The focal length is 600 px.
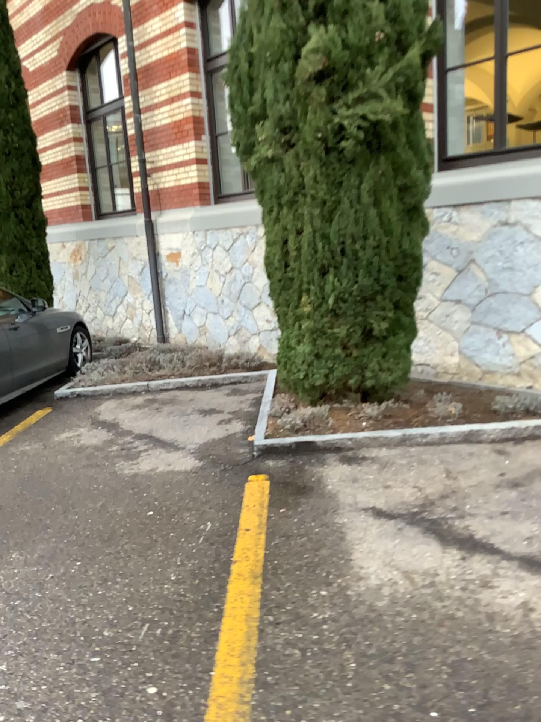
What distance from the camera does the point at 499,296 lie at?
477 centimetres

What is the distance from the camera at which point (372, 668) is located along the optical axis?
6.46 feet

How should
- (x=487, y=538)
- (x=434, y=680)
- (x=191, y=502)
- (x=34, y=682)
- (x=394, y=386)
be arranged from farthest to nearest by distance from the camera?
(x=394, y=386) > (x=191, y=502) > (x=487, y=538) > (x=34, y=682) > (x=434, y=680)

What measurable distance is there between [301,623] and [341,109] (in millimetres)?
2868

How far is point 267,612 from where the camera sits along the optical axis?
2330 millimetres

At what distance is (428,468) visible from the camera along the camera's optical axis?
356 cm

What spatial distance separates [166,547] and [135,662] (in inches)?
32.5

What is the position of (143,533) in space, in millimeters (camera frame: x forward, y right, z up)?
(3092, -652, -934)

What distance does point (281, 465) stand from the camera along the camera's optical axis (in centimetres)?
384

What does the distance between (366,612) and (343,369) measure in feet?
6.98

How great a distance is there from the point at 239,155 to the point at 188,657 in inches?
126

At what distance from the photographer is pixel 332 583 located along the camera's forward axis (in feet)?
8.14

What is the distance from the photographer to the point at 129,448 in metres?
4.39

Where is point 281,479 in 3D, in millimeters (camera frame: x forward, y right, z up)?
(3629, 76, -770)

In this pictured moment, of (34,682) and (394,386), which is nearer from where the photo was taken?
(34,682)

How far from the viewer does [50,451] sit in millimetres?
4480

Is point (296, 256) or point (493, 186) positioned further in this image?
point (493, 186)

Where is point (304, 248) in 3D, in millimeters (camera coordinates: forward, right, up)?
(4004, 236, 705)

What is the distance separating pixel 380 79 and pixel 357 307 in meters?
1.42

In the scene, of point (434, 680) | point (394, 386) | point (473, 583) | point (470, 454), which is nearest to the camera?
point (434, 680)

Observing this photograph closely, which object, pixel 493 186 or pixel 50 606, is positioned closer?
pixel 50 606

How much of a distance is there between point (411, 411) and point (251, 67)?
2592 millimetres

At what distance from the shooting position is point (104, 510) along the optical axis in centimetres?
341
